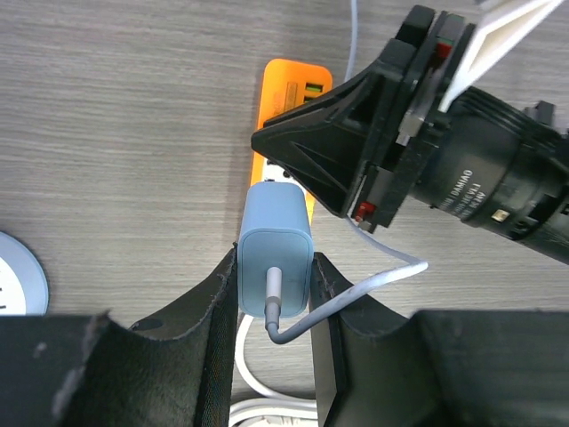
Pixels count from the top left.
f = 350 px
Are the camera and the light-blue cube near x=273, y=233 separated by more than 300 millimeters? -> No.
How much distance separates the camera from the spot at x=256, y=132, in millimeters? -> I'd estimate 222 millimeters.
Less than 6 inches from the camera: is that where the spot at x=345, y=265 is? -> No.
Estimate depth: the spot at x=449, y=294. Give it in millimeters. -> Depth: 327 millimeters.
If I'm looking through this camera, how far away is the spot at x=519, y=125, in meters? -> The camera is 0.147 meters from the spot at x=519, y=125.
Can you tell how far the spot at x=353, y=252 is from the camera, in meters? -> It's about 0.305 meters away.
